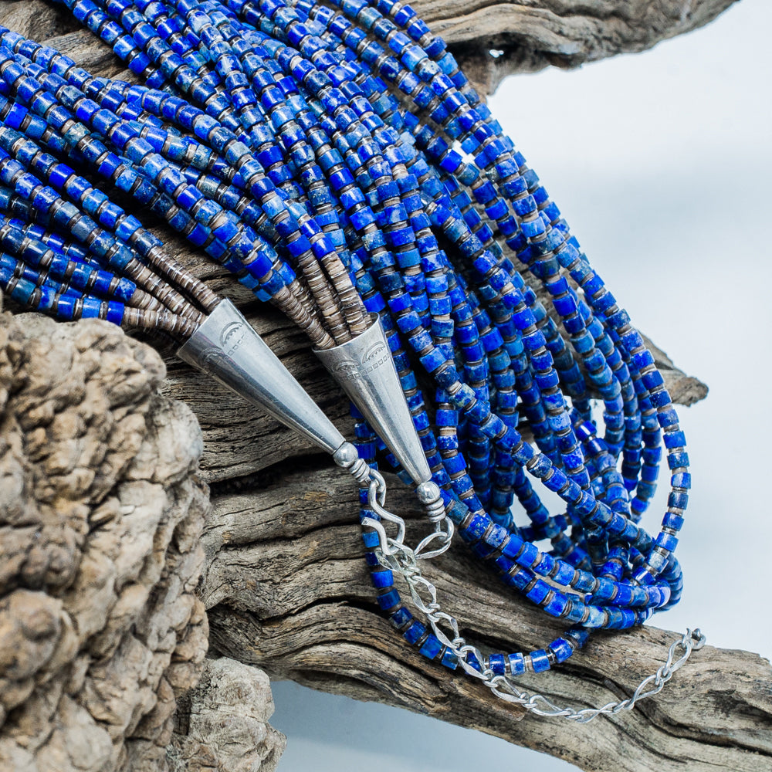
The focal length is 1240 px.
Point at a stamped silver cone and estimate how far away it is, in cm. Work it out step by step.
Location: (378, 394)
Endpoints: (349, 340), (424, 481)
Size in pixels = √((424 − 349)² + (481 − 340)²) = 160 px
Actual size ≈ 3.2 cm
Distance from the camera = focal length × actual size ÷ size in pixels = 1240 × 3.2 ÷ 160 = 24.8 cm
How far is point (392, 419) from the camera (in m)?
0.249
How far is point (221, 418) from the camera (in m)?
0.254
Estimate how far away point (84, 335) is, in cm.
20.7
